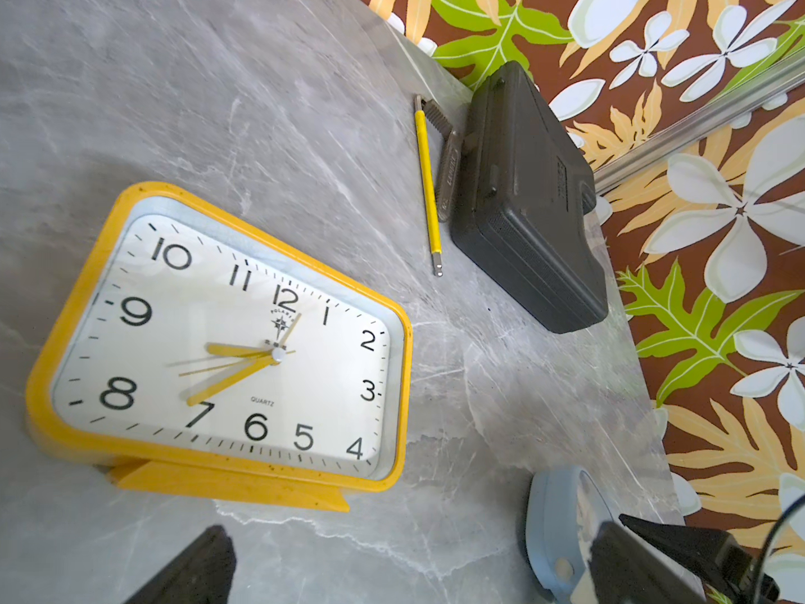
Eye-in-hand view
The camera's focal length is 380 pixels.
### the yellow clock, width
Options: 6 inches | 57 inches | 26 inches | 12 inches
6 inches

